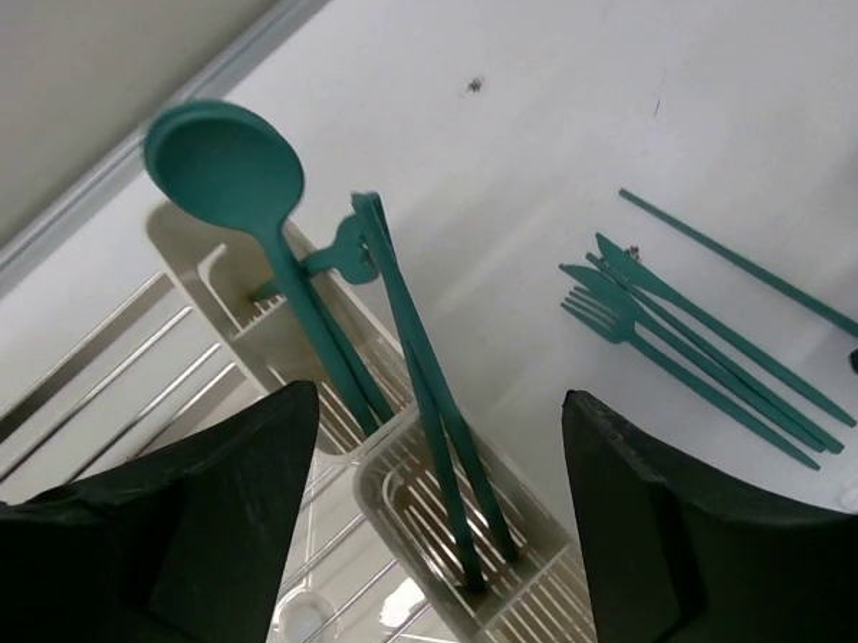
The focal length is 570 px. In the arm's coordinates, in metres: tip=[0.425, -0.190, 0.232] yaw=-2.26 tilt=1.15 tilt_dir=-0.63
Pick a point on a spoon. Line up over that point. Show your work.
Spoon: pixel (222, 164)
Going straight down, the gripper lands at: (456, 413)
Error right in the image ≈ -0.062 m
Error up in the image ≈ 0.068 m
Image right, in the arm's axes = (cos(yaw), sin(yaw)) = (cos(-2.26), sin(-2.26)) = (-0.636, -0.772)
Image up, in the arm's axes = (-sin(yaw), cos(yaw)) = (0.772, -0.636)
Move = error right × image right + error up × image up = -0.062 × (-0.636, -0.772) + 0.068 × (0.772, -0.636) = (0.092, 0.005) m
Goal = tip + move = (0.425, -0.190) + (0.092, 0.005) = (0.517, -0.185) m
Length of the move = √(0.092² + 0.005²) = 0.092 m
Lined up already (within 0.02 m)? 0.092 ≥ 0.02, so no
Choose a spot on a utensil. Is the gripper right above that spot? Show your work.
Utensil: pixel (640, 276)
Going straight down, the gripper lands at: (456, 413)
Error right in the image ≈ 0.091 m
Error up in the image ≈ 0.110 m
Image right, in the arm's axes = (cos(yaw), sin(yaw)) = (cos(-2.26), sin(-2.26)) = (-0.636, -0.772)
Image up, in the arm's axes = (-sin(yaw), cos(yaw)) = (0.772, -0.636)
Move = error right × image right + error up × image up = 0.091 × (-0.636, -0.772) + 0.110 × (0.772, -0.636) = (0.027, -0.140) m
Goal = tip + move = (0.425, -0.190) + (0.027, -0.140) = (0.452, -0.330) m
Length of the move = √(0.027² + (-0.140)²) = 0.143 m
Lined up (within 0.02 m)? 0.143 ≥ 0.02, so no
